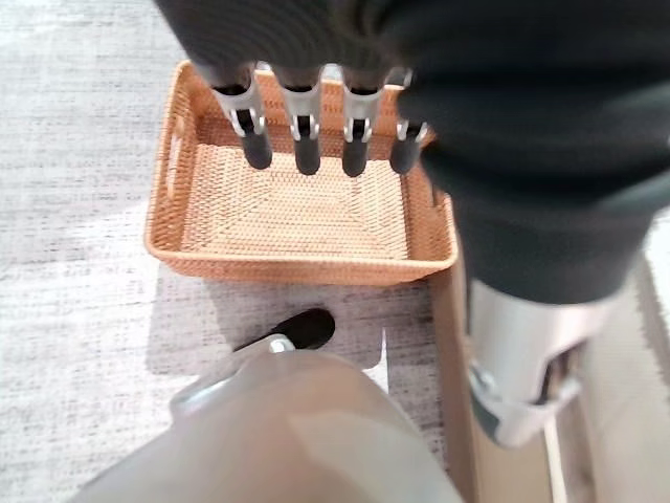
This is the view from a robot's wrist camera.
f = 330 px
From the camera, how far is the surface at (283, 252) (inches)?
20.9 in.
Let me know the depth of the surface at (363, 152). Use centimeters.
17.3 cm.
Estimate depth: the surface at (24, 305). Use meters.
0.510 m.
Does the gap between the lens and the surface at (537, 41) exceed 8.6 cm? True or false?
False.
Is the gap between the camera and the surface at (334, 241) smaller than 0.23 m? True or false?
False.
